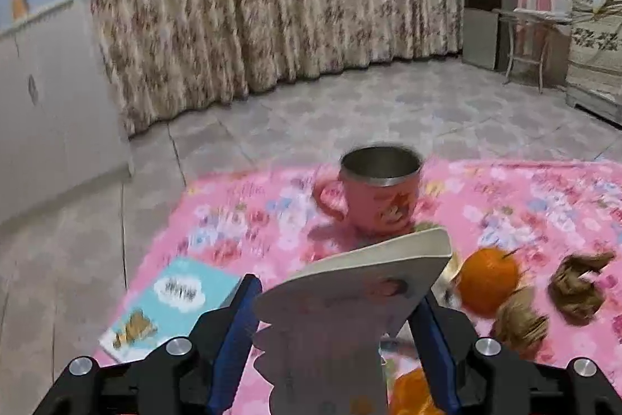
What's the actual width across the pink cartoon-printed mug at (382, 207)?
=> 8.7 cm.
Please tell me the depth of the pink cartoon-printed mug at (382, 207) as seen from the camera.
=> 30.6 cm.
